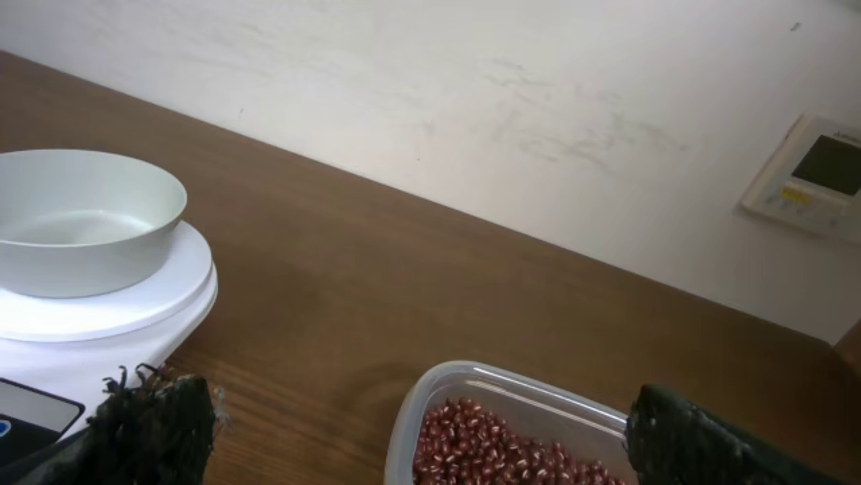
- left or right: which way should the bowl located at (90,202) move to be centred horizontally in the shot?
(a) right (b) left
- a
- Direction check: does moving the container located at (548,412) to the bowl located at (90,202) mean going left or right in the image?
(a) right (b) left
- b
- Assuming the container located at (548,412) stays put, should the bowl located at (90,202) be carried down or up in the picture to reach it?
(a) up (b) down
- b
